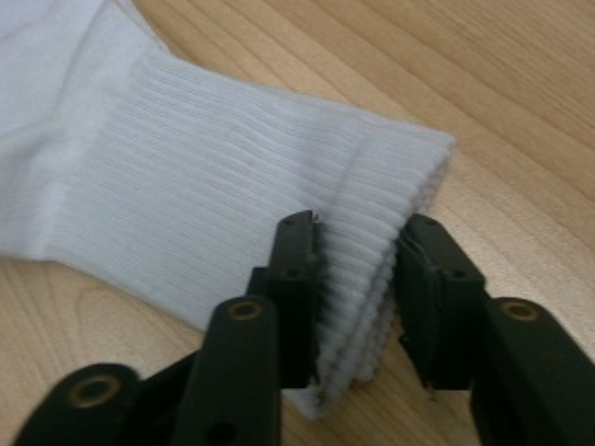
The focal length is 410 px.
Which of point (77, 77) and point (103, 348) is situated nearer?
point (103, 348)

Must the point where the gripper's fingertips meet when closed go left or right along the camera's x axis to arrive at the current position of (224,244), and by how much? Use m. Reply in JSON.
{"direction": "left", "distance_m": 0.035}

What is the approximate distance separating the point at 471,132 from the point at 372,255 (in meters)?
0.058

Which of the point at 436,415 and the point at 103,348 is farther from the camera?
the point at 103,348

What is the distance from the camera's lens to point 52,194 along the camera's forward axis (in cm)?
12.8

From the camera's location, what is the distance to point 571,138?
0.367 feet

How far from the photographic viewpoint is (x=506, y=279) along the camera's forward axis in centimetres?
10.7

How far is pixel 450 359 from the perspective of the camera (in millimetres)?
72

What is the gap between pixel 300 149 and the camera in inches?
4.33

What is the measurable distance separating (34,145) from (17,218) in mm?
25

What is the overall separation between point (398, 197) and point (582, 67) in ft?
0.260

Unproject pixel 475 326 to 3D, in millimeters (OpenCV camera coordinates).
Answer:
(32, 19, 71)

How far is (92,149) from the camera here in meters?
0.133

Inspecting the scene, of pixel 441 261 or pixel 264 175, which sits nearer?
pixel 441 261

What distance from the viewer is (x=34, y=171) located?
0.426ft

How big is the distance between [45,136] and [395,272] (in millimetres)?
120

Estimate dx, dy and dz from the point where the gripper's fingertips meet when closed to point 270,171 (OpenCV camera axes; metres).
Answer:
(-0.023, -0.021, 0.001)

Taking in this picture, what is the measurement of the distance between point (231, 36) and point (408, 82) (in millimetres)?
65

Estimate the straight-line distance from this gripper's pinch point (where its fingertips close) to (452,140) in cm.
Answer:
4.2

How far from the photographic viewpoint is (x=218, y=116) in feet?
0.405

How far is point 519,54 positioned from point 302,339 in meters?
0.111

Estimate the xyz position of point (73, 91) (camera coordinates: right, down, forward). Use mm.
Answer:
(-77, -46, 144)

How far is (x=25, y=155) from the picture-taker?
0.131m

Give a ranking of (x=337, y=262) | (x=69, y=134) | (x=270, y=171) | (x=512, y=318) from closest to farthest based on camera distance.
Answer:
(x=512, y=318)
(x=337, y=262)
(x=270, y=171)
(x=69, y=134)

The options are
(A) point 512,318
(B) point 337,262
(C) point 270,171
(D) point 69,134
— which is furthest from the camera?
(D) point 69,134

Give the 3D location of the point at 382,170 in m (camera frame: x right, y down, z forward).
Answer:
(0.020, -0.013, 0.096)

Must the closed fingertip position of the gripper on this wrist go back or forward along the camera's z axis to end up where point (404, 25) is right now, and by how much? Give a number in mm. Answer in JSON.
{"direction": "forward", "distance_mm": 20}
